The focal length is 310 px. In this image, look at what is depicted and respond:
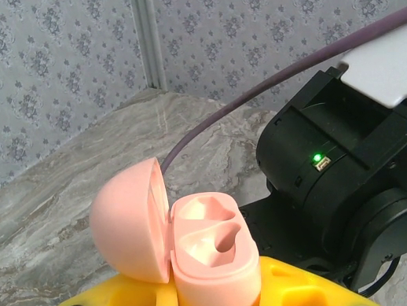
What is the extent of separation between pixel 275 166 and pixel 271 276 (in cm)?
9.8

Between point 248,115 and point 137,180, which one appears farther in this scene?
point 248,115

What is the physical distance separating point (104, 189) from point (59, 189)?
54.2 centimetres

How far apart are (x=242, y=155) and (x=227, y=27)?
1.103 ft

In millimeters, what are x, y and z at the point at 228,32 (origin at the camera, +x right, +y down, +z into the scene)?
(60, -291, 745)

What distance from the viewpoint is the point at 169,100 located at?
80.6 centimetres

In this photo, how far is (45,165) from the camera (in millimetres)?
623

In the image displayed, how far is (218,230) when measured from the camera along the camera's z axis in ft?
0.270

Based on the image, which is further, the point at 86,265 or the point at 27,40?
the point at 27,40

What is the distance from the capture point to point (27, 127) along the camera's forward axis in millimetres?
622

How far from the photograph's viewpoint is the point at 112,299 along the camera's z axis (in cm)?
6.6

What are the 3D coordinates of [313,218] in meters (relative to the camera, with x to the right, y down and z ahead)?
(0.051, 0.031, 0.142)

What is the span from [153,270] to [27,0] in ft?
2.191

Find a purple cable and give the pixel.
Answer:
(274,78)

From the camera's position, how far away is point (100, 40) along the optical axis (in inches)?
28.94

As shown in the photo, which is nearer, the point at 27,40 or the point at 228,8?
the point at 27,40

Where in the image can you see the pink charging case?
(212,265)

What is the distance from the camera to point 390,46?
0.141 m

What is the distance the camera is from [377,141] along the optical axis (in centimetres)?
12.7
